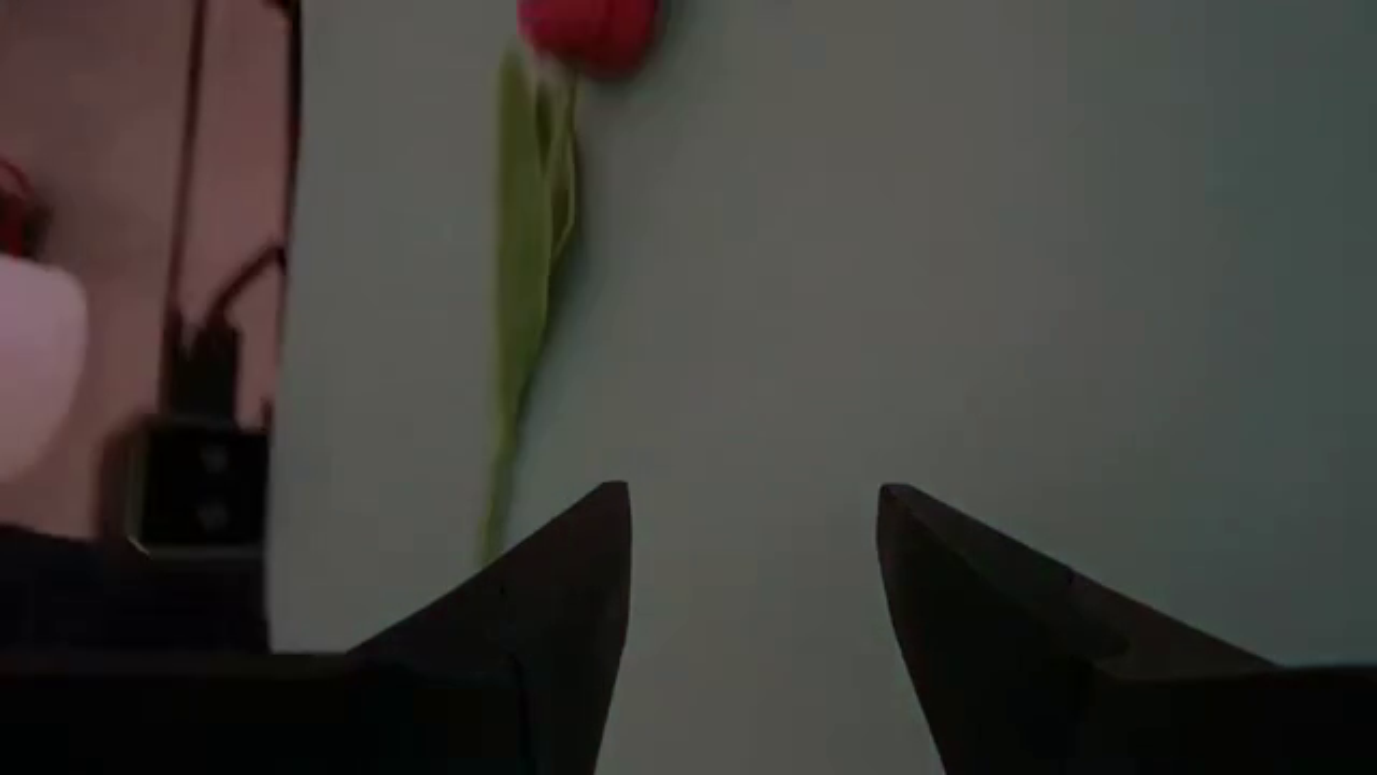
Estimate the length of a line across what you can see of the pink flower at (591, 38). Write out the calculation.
Real size ~ 3.5 cm
Edge pixels: (528, 38), (652, 38)
Size in the image = 652 - 528 = 124 px
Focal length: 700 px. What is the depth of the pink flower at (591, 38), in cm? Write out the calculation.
Depth = focal length * real size / size in the image = 700 * 3.5 / 124 = 19.8 cm
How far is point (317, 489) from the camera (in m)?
0.239
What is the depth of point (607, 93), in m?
0.210
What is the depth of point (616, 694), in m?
0.178
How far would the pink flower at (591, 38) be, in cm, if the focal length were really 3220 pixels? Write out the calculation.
Depth = focal length * real size / size in the image = 3220 * 3.5 / 124 = 90.9 cm
